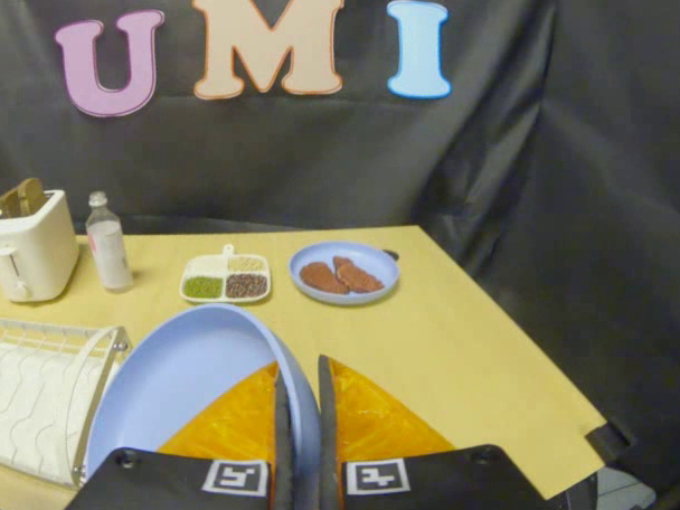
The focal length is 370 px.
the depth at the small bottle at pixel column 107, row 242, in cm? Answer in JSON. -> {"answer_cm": 50.9}
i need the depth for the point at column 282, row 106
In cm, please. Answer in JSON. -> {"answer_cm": 77.5}
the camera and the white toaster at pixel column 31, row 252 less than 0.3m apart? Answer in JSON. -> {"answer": false}
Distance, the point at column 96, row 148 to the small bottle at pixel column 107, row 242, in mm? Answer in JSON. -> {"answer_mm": 421}
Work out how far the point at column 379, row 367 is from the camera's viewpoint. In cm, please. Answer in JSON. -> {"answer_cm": 47.6}
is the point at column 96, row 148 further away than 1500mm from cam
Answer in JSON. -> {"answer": false}
